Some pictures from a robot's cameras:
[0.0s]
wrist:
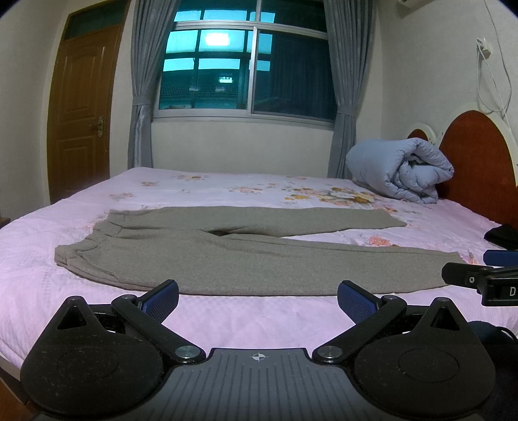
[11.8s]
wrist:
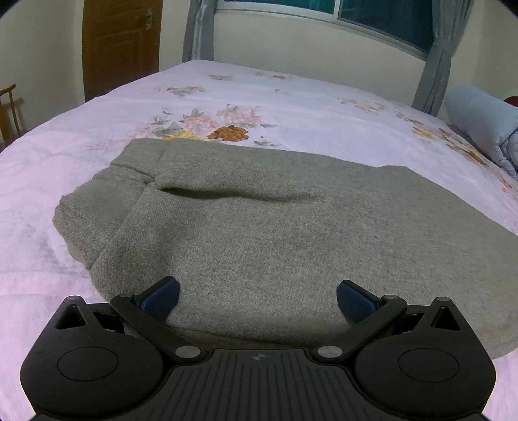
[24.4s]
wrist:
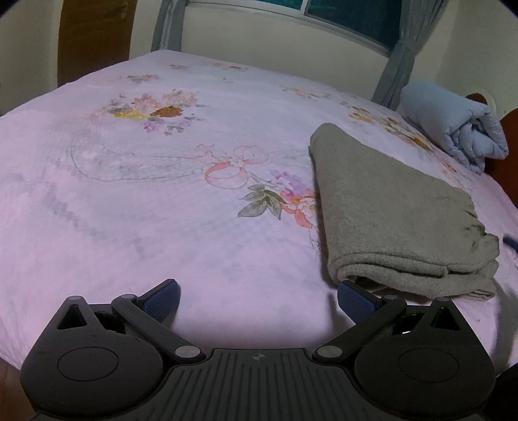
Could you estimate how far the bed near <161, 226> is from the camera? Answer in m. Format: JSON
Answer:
{"estimate_m": 0.18}
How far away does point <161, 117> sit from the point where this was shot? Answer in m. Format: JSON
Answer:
{"estimate_m": 0.37}
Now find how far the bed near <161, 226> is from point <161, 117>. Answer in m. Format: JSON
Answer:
{"estimate_m": 0.28}
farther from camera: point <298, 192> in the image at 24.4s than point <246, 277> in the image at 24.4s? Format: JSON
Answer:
{"estimate": true}
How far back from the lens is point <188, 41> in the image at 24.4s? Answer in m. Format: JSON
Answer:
{"estimate_m": 1.31}
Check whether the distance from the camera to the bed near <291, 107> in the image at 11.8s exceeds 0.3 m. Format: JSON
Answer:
{"estimate": true}
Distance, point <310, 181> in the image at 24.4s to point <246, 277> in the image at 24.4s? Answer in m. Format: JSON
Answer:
{"estimate_m": 0.17}
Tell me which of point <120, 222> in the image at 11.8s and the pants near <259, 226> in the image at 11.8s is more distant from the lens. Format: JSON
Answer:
{"estimate": "pants near <259, 226> in the image at 11.8s"}
